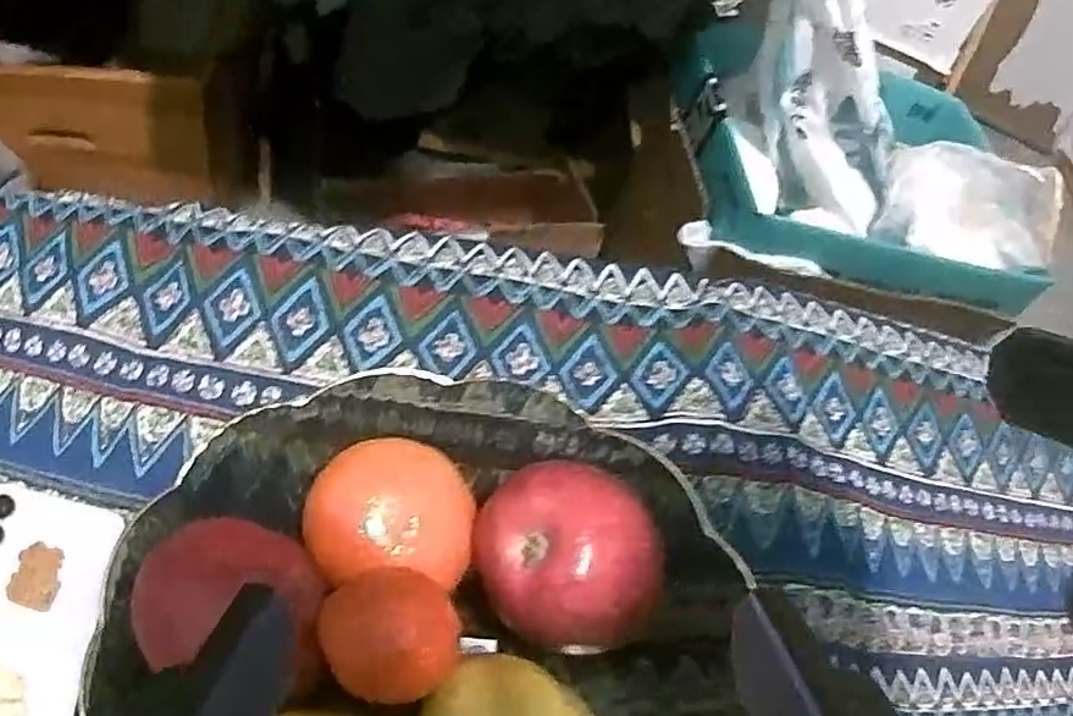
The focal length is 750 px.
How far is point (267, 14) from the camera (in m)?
0.50
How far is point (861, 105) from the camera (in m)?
0.52
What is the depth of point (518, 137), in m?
0.81
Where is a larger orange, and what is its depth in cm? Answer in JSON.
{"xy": [388, 501], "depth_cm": 26.4}
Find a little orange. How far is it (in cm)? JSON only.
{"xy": [388, 628], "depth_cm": 22.4}
